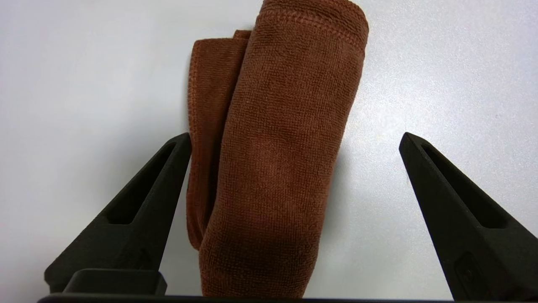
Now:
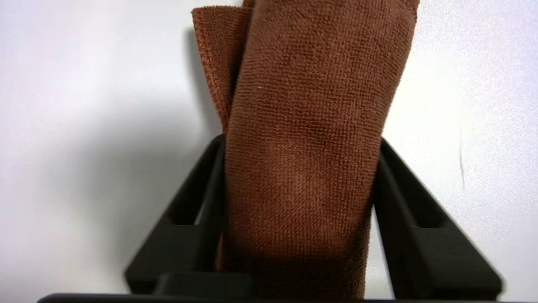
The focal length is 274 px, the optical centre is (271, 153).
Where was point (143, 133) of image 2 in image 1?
[153, 134]
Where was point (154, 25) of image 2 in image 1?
[164, 51]
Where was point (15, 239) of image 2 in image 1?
[52, 215]
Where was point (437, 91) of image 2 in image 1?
[386, 105]
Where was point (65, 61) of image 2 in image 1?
[95, 77]
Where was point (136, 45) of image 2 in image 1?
[150, 66]
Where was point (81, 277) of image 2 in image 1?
hidden
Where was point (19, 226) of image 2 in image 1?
[55, 205]
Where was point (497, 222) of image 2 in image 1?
hidden
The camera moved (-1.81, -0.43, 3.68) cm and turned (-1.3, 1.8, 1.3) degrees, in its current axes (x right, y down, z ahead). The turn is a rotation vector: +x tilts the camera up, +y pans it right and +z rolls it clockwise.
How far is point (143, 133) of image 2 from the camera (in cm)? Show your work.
Match in image 1: (153, 134)
Lens distortion: small
Corrected for the turn = (153, 134) rotated by (1.3, -1.8, -1.3) degrees = (142, 130)
Shift in y = 130 - 133 = -3 px, too small to triangulate
Depth: about 14.4 cm
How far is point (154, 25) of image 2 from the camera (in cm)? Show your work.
Match in image 1: (164, 51)
Lens distortion: small
Corrected for the turn = (164, 51) rotated by (1.3, -1.8, -1.3) degrees = (151, 45)
Shift in y = 45 - 25 = 20 px
Pixels from centre = 45 - 153 = -108 px
Depth = (focal length * move down - pixels from centre * move ahead) / shift = (274 * (-0.43) - (-108) * 3.68) / 20 = (-117.82 - (-397.44)) / 20 = 279.62 / 20 = 14.0 cm
